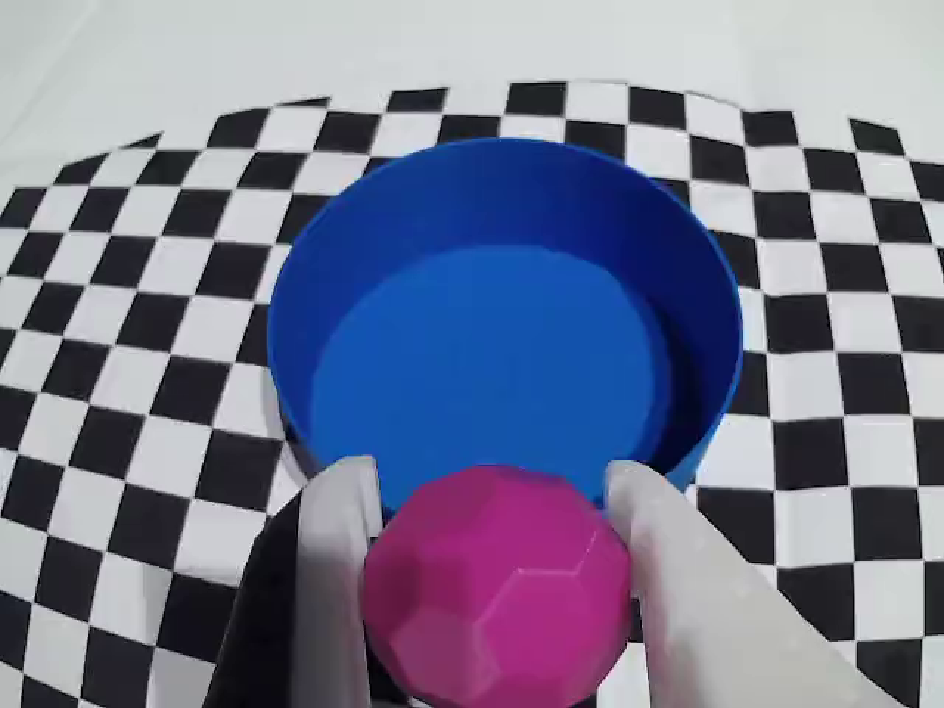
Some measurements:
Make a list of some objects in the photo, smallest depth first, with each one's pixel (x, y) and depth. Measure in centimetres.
1. black white checkered cloth: [145, 453]; 18.5 cm
2. blue round bowl: [549, 307]; 21.4 cm

